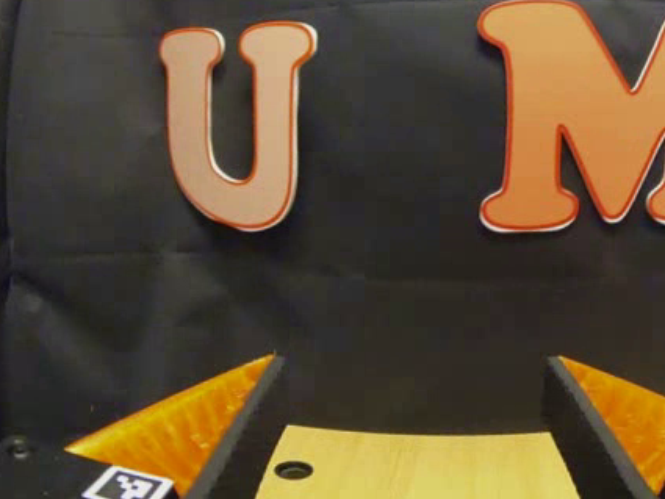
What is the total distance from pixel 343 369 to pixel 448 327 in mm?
199

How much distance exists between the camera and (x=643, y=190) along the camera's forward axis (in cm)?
55.0

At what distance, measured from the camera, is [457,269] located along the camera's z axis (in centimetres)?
68.2

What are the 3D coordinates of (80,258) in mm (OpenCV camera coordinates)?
(-447, 40, 814)

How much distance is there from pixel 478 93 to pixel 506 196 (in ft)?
0.516

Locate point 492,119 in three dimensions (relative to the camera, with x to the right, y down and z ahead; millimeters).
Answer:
(202, -184, 589)

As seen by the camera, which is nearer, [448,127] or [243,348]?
[448,127]

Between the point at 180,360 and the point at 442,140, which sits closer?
the point at 442,140

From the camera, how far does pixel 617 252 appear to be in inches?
23.47

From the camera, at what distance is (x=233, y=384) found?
0.139m

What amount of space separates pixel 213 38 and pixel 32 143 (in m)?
0.394

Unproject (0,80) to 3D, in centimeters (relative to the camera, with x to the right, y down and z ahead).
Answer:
(-60.5, -28.8, 70.0)

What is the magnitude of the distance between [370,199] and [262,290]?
0.839ft

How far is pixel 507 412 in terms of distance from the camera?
765mm

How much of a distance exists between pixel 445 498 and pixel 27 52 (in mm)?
1054

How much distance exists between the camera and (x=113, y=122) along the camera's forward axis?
768mm

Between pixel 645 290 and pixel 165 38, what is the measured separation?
84.9cm

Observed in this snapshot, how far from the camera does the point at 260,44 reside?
25.84 inches

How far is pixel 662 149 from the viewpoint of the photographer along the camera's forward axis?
522mm

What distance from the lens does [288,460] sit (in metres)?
0.771

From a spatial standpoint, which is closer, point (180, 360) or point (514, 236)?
point (514, 236)
